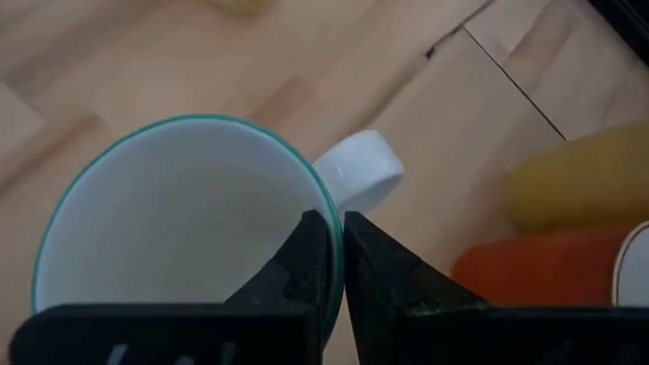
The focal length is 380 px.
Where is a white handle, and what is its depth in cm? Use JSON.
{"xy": [361, 168], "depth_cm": 12.4}
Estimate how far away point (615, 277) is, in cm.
17.7
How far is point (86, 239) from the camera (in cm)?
11.0
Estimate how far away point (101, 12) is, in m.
0.285
